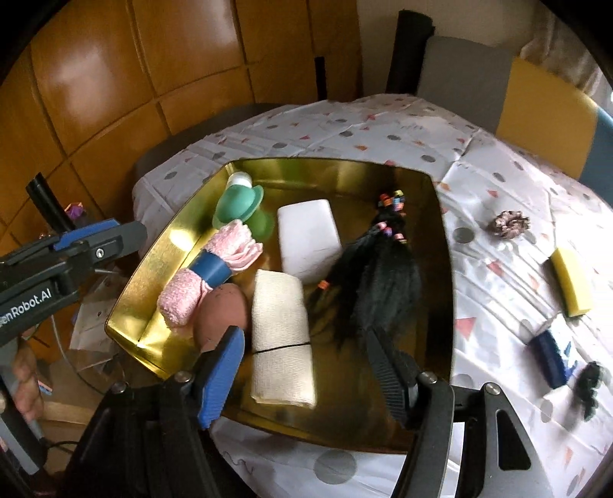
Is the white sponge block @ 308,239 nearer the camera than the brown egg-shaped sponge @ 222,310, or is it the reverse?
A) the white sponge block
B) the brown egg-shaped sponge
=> B
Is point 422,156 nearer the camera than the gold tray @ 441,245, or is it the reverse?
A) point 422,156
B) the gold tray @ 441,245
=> B
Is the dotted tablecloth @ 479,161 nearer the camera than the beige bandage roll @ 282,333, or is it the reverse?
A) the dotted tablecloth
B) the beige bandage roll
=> B
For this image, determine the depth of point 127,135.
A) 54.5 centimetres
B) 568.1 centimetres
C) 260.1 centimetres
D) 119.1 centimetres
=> A
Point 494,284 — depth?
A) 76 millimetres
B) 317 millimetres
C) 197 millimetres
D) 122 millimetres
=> C
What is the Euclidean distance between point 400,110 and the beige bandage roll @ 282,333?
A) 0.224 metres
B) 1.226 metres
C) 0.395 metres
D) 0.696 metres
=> D
